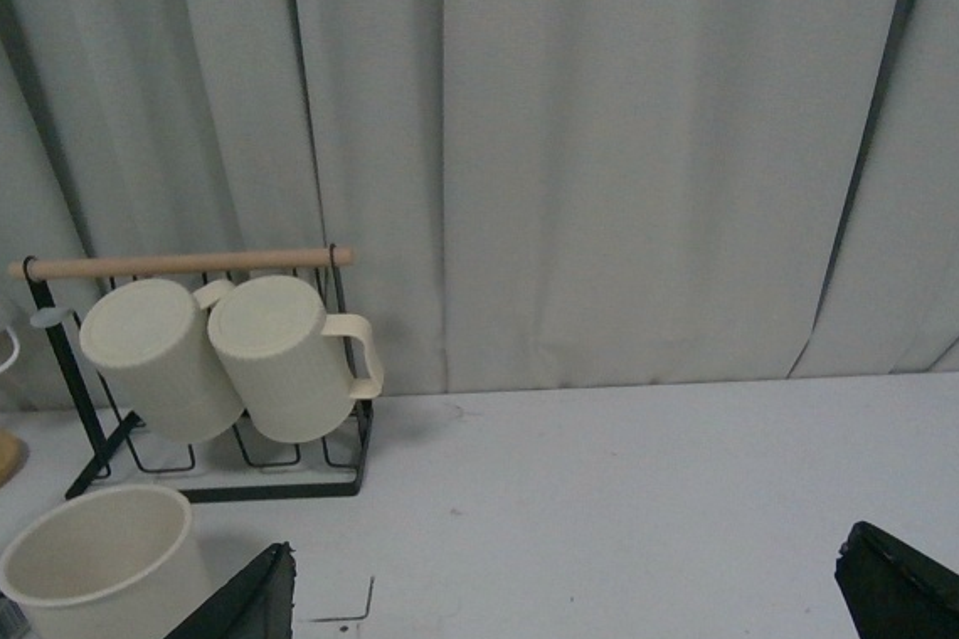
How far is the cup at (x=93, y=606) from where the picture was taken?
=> 329 mm
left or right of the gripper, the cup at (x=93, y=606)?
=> left
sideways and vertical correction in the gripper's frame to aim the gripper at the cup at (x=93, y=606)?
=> 203 mm left; 185 mm down
